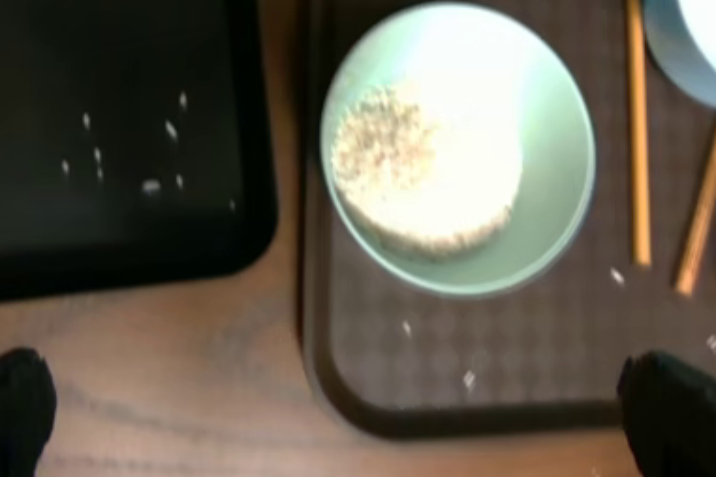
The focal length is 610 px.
Prompt: Relative to my fingertips, how far to the side is the pale-green bowl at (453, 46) (cm)? Spell it out.
Response: Right by five centimetres.

Prompt: how far forward must the claw go to be level with the pale-green bowl
(Unit: cm) Spell it out.
Response: Twenty-one centimetres.

